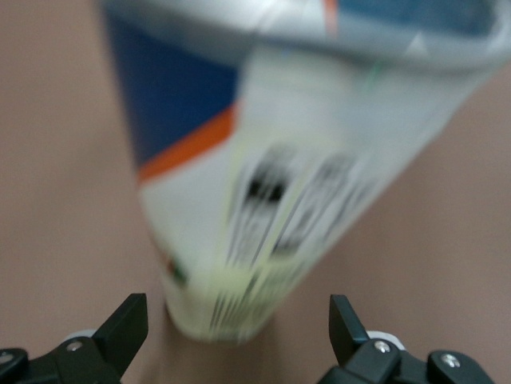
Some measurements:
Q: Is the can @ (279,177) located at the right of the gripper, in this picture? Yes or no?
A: Yes.
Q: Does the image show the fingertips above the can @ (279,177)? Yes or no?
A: No.
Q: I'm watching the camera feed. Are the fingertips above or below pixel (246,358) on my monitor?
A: Above.
